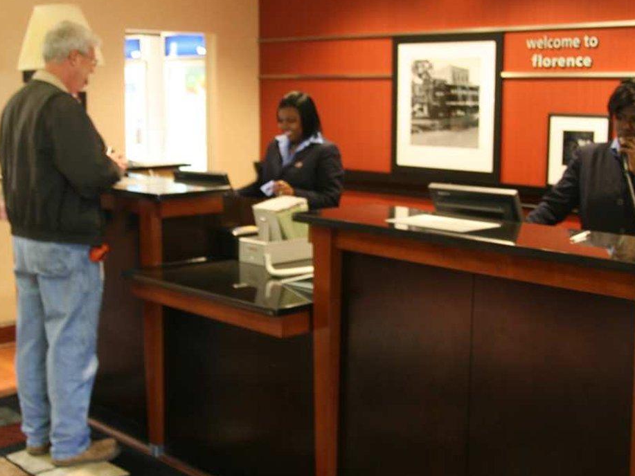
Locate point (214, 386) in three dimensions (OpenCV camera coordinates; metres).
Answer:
(-0.42, 0.60, 3.85)

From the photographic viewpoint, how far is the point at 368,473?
3.25m

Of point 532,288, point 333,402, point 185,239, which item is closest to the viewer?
point 532,288

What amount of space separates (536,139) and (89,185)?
9.88 ft

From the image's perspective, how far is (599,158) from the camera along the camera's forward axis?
381cm

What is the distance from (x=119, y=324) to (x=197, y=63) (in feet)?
12.7

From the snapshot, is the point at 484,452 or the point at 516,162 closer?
the point at 484,452

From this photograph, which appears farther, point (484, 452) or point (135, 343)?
point (135, 343)

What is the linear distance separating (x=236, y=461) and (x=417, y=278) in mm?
1251

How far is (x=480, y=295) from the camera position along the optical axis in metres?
2.84

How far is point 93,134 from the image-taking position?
3.73 meters

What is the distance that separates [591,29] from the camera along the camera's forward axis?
211 inches

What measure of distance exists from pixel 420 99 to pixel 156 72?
9.58ft

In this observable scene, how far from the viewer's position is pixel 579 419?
8.70 feet

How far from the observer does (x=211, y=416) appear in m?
3.88

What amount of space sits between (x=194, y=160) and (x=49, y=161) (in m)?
3.88

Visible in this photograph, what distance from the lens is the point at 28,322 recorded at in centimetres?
400

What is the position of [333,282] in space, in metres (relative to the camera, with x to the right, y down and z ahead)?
(0.05, 0.15, 3.23)

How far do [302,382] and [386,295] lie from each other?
21.1 inches

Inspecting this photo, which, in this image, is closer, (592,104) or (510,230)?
(510,230)

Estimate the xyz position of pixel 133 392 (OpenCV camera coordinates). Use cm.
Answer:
(-83, 70, 432)

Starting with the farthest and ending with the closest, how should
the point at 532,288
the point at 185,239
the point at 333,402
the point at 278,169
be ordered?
1. the point at 278,169
2. the point at 185,239
3. the point at 333,402
4. the point at 532,288

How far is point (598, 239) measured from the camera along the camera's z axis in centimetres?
278
